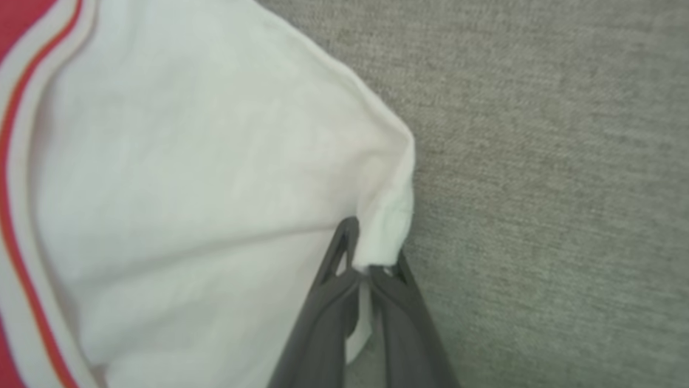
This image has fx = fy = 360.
What is the distance between the grey upholstery at pixel <617, 151> and the garment at pixel <175, 174>, measured point to point, in centimeters? Reply in plain English.
The segment joining the grey upholstery at pixel <617, 151> and the garment at pixel <175, 174> has a length of 11.6 cm.
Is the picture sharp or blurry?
It is somewhat blurry, with soft edges on the cloth and the gripper.
ok so the garment at pixel <175, 174> and the grey upholstery at pixel <617, 151>, which one is further away from the camera in this shot
Reply in plain English.
Comparing the grey upholstery at pixel <617, 151> and the garment at pixel <175, 174>, the more distant object is the garment.
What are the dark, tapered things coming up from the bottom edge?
The gripper's fingers
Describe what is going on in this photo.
A dark gripper reaches in from the bottom and holds a folded bit of white fabric between its fingers. The white fabric has red and white striped trim on the left, and it lies against a grey woven surface.
